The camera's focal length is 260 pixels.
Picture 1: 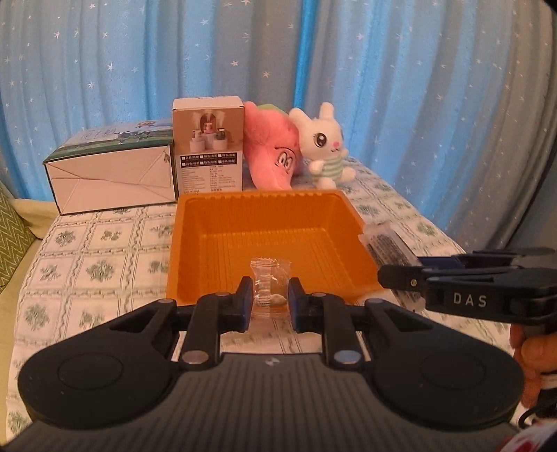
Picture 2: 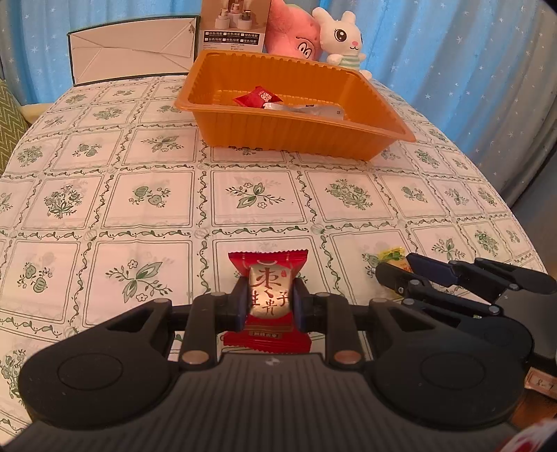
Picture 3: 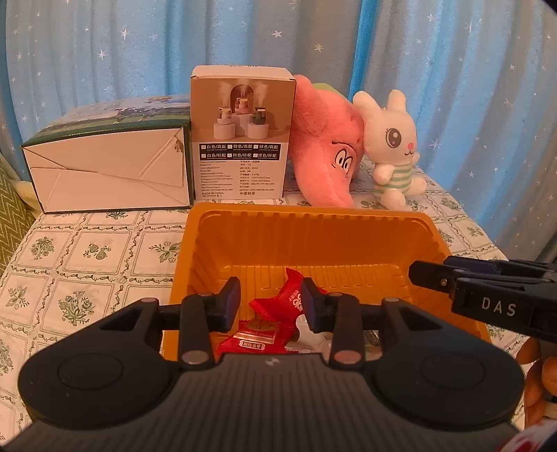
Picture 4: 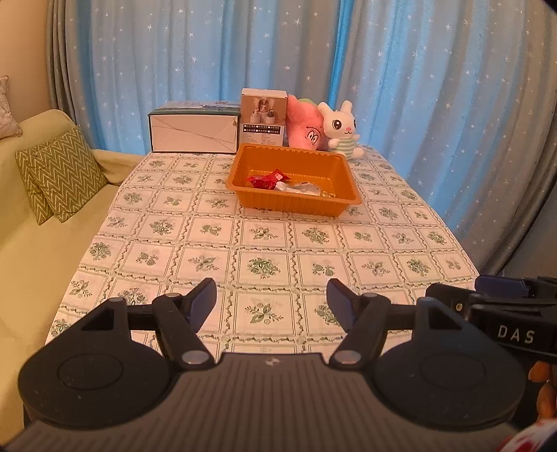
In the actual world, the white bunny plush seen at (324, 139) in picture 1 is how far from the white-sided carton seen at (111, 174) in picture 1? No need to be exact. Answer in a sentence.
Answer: The distance is about 0.42 meters.
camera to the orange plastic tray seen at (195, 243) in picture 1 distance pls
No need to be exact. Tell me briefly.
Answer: 0.37 meters or so.
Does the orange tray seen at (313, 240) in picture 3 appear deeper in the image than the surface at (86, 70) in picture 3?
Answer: No.
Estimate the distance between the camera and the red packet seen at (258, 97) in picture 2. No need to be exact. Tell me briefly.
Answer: Somewhere near 0.33 meters.
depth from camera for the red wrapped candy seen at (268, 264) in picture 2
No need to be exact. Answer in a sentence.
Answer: The depth is 0.15 meters.
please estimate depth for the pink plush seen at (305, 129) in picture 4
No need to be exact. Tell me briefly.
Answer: 0.76 meters.
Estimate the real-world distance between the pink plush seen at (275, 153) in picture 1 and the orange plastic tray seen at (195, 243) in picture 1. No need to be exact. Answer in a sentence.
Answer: I get 0.26 meters.
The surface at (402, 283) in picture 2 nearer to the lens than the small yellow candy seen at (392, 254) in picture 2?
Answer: Yes.
